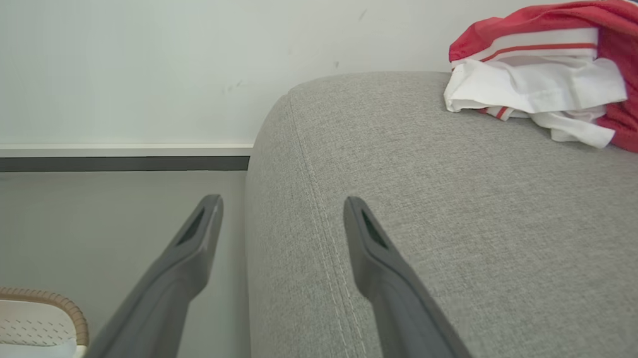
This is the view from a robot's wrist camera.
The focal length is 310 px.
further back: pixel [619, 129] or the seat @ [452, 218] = Pixel [619, 129].
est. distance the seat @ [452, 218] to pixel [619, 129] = 15.5 cm.
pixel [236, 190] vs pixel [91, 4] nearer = Pixel [91, 4].
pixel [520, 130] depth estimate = 24.3 cm.
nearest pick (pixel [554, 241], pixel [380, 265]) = Pixel [380, 265].
